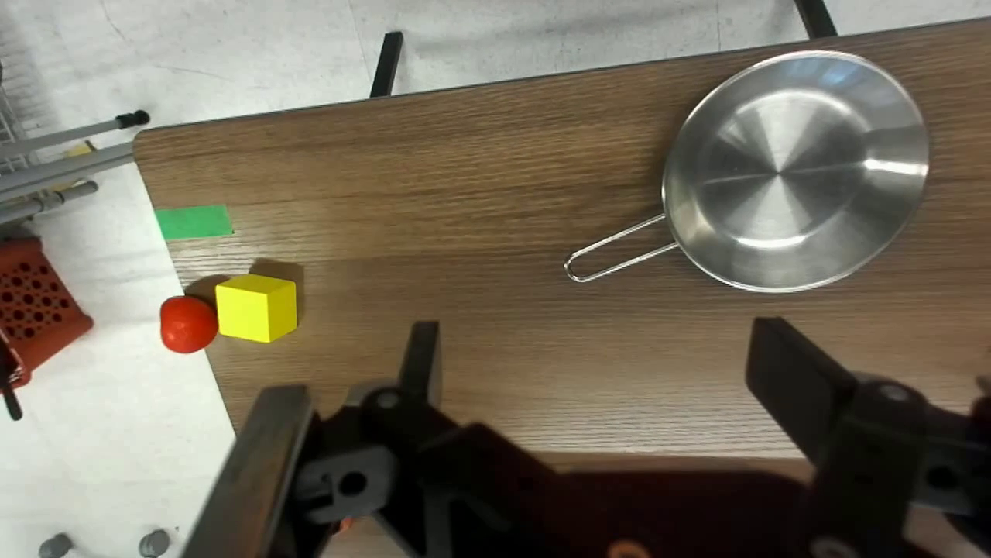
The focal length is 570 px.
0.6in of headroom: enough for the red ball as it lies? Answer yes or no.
no
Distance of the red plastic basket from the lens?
49.5in
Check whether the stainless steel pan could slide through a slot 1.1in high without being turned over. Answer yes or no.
yes
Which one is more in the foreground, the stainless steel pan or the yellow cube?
the stainless steel pan
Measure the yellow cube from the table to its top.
1.2in
